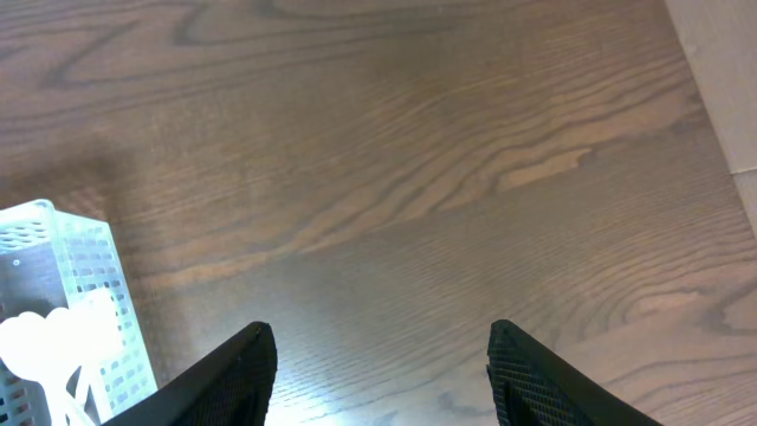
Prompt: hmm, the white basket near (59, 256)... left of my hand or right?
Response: Left

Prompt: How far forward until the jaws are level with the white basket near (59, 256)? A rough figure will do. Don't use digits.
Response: Seven inches

